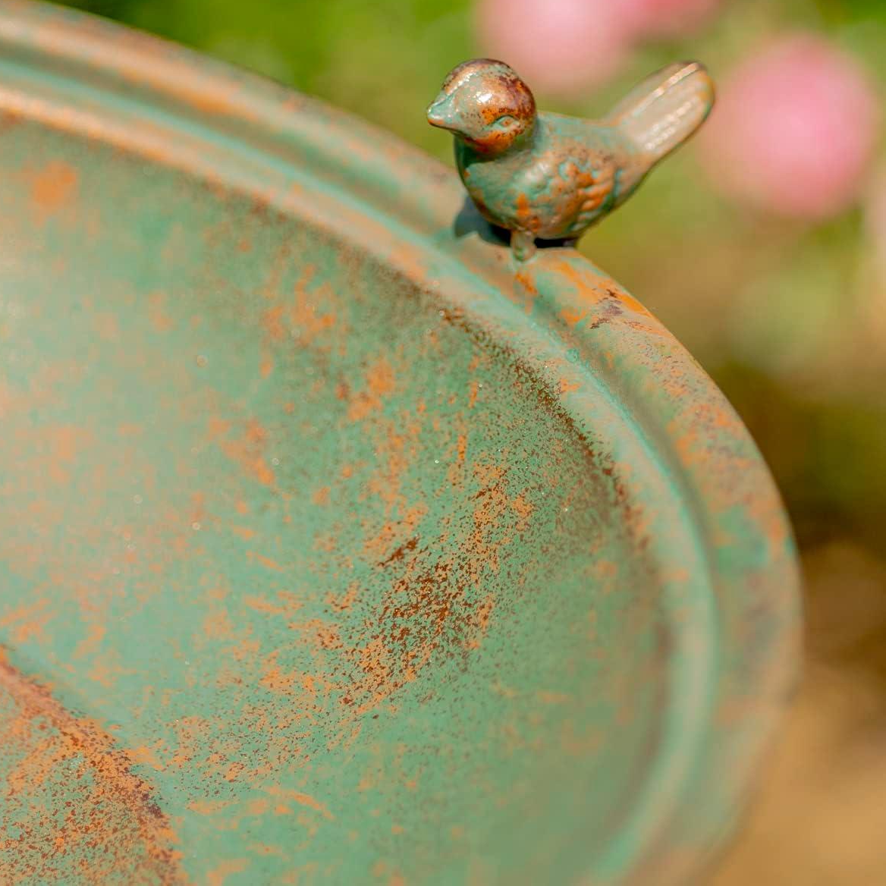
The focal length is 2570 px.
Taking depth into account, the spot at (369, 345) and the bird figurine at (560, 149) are 6.4 centimeters apart.
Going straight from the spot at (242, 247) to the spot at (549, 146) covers 7.9 centimeters.
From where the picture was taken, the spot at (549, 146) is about 60.3 centimeters away.
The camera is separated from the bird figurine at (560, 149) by 60.4 centimeters.
